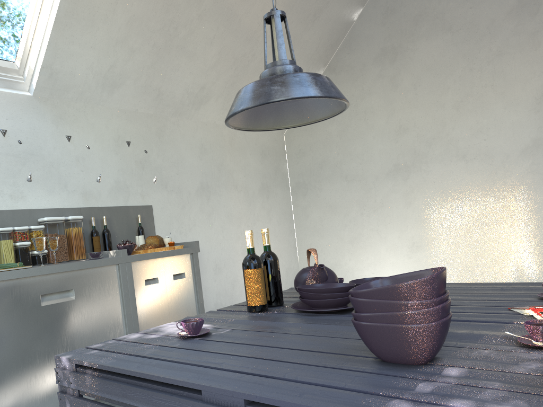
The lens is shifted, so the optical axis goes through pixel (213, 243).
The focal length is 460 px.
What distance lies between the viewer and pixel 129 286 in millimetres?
3440

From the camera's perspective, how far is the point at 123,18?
3.60 metres

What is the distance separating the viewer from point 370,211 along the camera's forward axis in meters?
5.43

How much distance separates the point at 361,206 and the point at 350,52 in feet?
5.90

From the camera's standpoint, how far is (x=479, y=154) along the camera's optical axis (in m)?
4.63

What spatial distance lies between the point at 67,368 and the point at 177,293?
2.32m

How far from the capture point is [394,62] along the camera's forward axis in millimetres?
5098

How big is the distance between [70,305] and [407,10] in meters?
4.60

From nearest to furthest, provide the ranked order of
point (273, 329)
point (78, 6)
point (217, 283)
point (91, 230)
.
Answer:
point (273, 329), point (78, 6), point (91, 230), point (217, 283)

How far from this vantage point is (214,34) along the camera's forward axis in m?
4.25

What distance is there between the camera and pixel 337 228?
226 inches

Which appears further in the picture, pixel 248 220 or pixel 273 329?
pixel 248 220

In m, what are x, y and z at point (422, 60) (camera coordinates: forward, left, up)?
(4.90, -2.22, 1.93)

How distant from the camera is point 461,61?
4.65 metres

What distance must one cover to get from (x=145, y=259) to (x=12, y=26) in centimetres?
192

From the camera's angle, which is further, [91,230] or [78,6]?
[91,230]

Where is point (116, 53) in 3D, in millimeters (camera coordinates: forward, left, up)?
(3783, 781, 1545)

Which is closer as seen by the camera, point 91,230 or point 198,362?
point 198,362

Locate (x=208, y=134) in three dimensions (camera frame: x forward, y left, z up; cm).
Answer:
(505, 5, 118)

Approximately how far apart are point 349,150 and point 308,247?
1326 mm

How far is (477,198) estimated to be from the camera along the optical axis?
467cm

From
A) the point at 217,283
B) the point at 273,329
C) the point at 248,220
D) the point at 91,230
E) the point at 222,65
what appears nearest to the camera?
the point at 273,329

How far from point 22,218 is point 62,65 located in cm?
122
